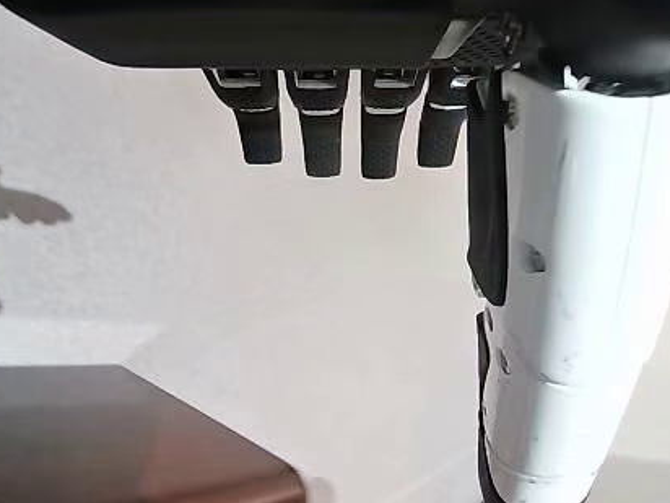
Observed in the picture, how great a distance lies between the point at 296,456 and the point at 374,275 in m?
0.372

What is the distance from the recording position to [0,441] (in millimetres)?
415

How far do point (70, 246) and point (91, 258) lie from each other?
29mm

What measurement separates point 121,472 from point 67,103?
19.04 inches

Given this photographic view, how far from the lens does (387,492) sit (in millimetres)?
1090

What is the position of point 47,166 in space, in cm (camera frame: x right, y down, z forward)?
(-35.2, -10.5, 65.5)

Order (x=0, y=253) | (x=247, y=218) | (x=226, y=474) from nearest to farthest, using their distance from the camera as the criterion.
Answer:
(x=226, y=474) < (x=0, y=253) < (x=247, y=218)

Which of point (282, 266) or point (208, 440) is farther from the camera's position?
point (282, 266)

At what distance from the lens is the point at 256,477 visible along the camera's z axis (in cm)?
42.3

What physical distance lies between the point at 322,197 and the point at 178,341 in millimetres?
381

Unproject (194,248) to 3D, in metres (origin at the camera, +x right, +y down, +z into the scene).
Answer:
(-0.211, -0.005, 0.799)

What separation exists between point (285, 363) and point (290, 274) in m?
0.151

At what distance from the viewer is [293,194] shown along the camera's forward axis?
94.6 centimetres

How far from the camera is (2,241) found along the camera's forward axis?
617 mm

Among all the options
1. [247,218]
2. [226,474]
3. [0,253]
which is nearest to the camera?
[226,474]

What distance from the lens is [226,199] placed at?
84.3cm

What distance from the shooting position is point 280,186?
925 mm

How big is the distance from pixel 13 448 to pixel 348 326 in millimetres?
679

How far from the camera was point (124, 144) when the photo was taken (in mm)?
727

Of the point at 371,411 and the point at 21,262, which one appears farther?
the point at 371,411

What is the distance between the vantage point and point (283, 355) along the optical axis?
91.2 cm

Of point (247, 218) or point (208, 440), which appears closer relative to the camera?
point (208, 440)

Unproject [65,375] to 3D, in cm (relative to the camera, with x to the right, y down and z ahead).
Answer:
(-30.0, 13.7, 61.3)
